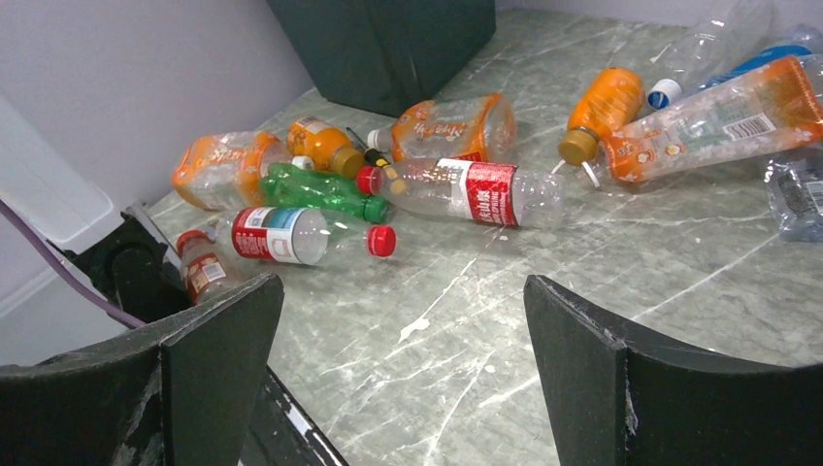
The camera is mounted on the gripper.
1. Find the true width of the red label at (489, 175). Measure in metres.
Around 0.043 metres.
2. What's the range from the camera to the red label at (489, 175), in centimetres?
Around 41.0 centimetres.
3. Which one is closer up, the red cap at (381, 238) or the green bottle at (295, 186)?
The red cap.
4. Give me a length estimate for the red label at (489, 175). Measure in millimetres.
Around 61 millimetres.
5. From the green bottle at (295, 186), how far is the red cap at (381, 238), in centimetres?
Around 14.9 centimetres.
